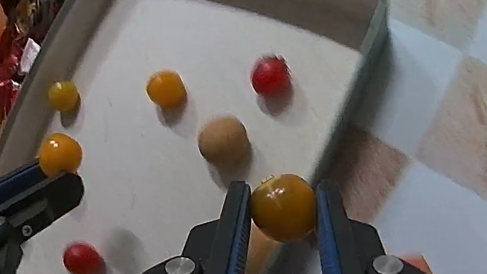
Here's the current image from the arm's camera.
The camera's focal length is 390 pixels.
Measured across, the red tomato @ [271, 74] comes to two centimetres.
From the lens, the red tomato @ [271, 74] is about twenty centimetres away.
